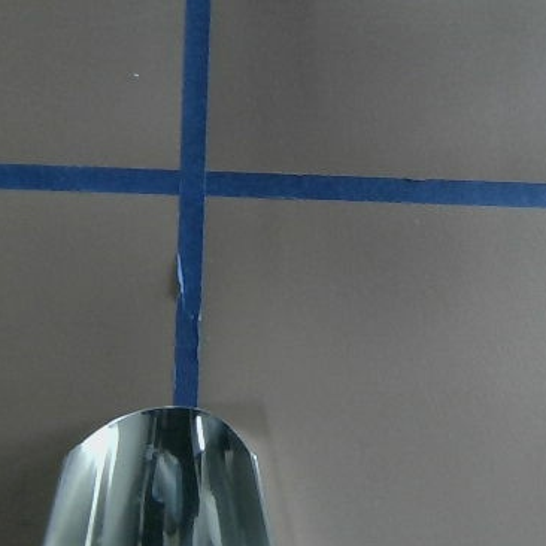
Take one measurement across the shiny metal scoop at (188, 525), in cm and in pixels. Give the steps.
Physical size ≈ 7.9 cm
Edge pixels: (49, 525), (264, 525)
Size in the image = 264 − 49 = 215 px
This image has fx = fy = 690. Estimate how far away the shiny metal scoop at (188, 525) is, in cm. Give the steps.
Distance from the camera = focal length × physical size / size in the image = 690 × 7.9 / 215 = 25.4 cm
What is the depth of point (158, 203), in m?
0.276
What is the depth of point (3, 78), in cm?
27.2
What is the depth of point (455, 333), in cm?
28.3
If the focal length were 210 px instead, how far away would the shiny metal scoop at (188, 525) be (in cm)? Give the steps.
Distance from the camera = focal length × physical size / size in the image = 210 × 7.9 / 215 = 7.7 cm
